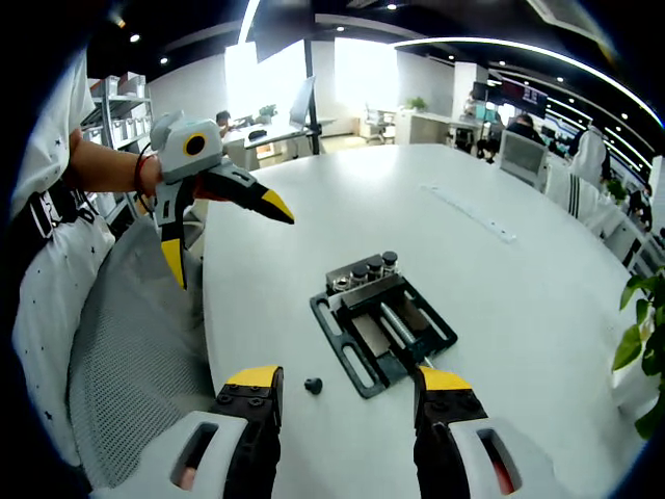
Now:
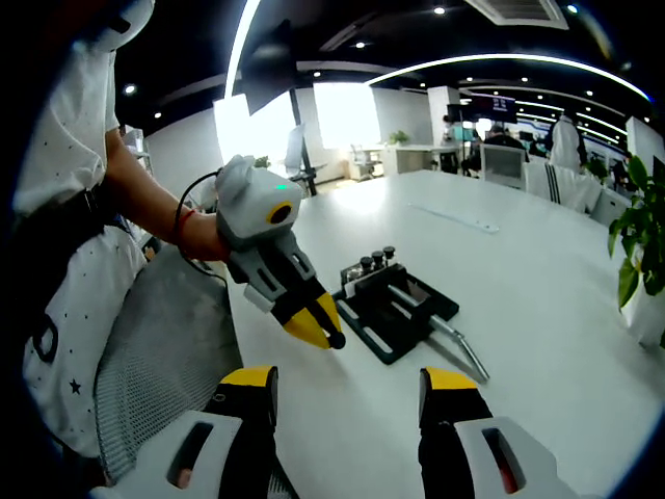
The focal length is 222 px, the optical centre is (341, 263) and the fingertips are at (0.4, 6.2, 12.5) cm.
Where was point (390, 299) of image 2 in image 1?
[381, 319]
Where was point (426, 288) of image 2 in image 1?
[425, 308]
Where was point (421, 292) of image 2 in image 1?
[418, 316]
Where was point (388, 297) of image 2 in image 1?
[379, 317]
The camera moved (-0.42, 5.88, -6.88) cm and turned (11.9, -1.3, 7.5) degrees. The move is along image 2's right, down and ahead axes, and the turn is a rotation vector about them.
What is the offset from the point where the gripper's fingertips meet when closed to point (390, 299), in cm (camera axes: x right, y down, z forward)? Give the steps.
Same point in image 1: (381, 319)
Lens distortion: small
Corrected for the turn = (381, 319) rotated by (-11.9, 1.3, -7.5) degrees = (400, 365)
Disparity in y = 365 - 299 = 66 px
Pixels from centre = 365 - 263 = 102 px
Depth = (focal length · move down - pixels from centre · move ahead) / disparity = (222 · 5.88 - 102 · (-6.88)) / 66 = (1305.36 - (-701.76)) / 66 = 2007.12 / 66 = 30.4 cm
Right of the camera ≈ 6.9 cm
Down from the camera ≈ 5.1 cm
From the fingertips = (right, down, depth) - fingertips = (6.9, 5.1, 30.4) - (0.4, 6.2, 12.5) = (6.5, -1.1, 17.9) cm
Would closing now pinch that exact spot? no
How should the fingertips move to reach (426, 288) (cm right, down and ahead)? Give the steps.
Same point in image 1: (425, 308)
Lens distortion: small
Corrected for the turn = (425, 308) rotated by (-11.9, 1.3, -7.5) degrees = (445, 346)
Disparity in y = 346 - 288 = 58 px
Pixels from centre = 346 - 263 = 83 px
Depth = (focal length · move down - pixels from centre · move ahead) / disparity = (222 · 5.88 - 83 · (-6.88)) / 58 = (1305.36 - (-571.04)) / 58 = 1876.4 / 58 = 32.4 cm
Right of the camera ≈ 13.2 cm
Down from the camera ≈ 3.8 cm
From the fingertips = (right, down, depth) - fingertips = (13.2, 3.8, 32.4) - (0.4, 6.2, 12.5) = (12.8, -2.4, 19.9) cm
Would closing now pinch that exact spot? no
